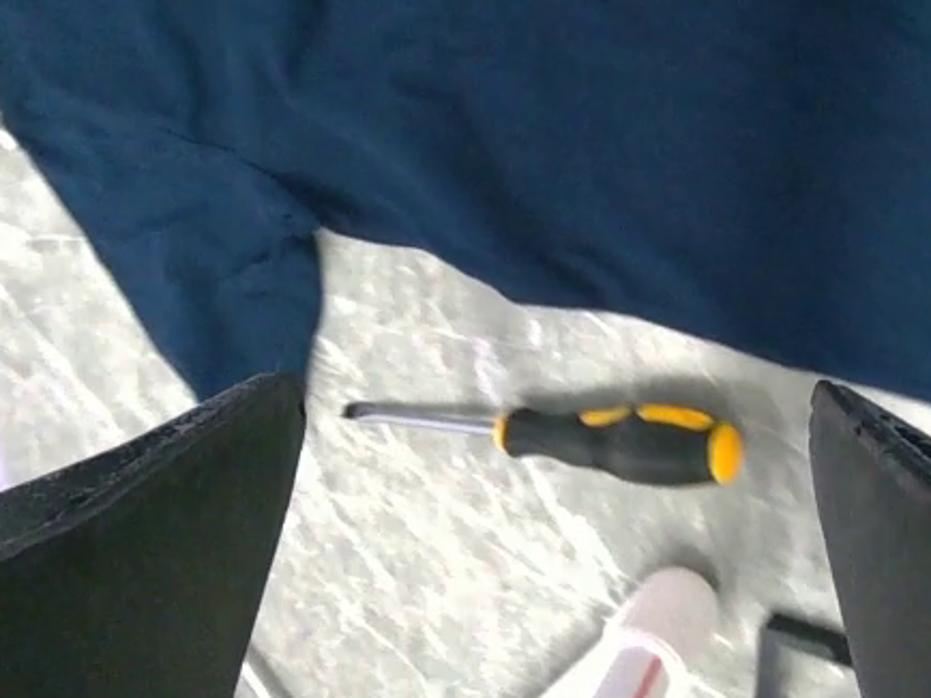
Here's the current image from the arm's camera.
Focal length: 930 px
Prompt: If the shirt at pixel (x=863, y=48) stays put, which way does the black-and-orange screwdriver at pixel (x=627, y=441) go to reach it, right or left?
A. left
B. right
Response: B

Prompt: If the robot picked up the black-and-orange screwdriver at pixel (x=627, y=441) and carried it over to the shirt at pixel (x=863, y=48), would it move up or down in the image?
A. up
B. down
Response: A

